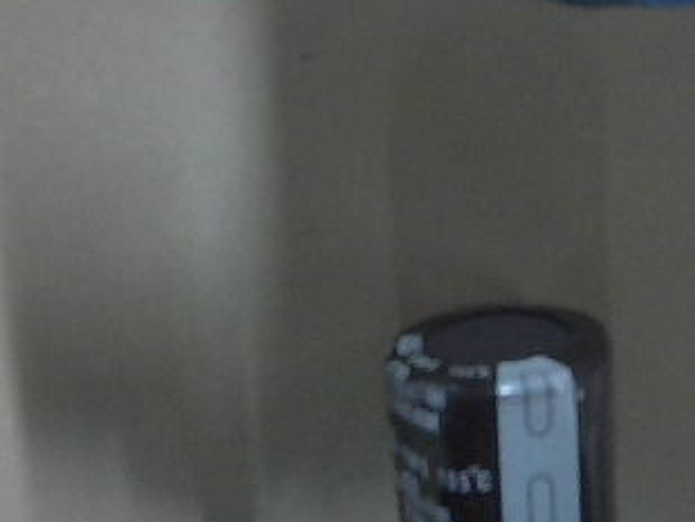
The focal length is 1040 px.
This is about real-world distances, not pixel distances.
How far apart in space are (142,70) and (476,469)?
7.2 cm

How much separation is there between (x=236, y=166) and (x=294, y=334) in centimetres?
2.7

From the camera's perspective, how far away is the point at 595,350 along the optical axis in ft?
0.44

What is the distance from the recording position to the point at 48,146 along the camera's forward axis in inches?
6.04

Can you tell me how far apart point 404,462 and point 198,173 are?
0.05 m

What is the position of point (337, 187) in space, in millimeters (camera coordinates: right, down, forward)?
(-1, -11, 151)

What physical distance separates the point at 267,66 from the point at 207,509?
7.1cm

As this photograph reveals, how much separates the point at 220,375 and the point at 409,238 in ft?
0.12

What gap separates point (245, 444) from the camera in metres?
0.16

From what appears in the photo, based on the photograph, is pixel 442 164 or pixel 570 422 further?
pixel 442 164

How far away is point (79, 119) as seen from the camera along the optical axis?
0.498 ft

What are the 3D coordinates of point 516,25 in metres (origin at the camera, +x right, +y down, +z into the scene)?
(0.024, -0.033, 0.143)

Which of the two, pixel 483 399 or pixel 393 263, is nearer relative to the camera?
pixel 483 399

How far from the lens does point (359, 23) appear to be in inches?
5.70

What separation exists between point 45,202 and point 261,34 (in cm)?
4.0

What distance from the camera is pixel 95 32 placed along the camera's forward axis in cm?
14.8

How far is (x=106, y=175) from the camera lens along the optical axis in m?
0.15

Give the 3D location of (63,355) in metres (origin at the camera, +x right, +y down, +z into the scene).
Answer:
(-0.043, 0.014, 0.162)

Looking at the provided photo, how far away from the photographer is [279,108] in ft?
0.49

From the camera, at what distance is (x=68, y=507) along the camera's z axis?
170 mm
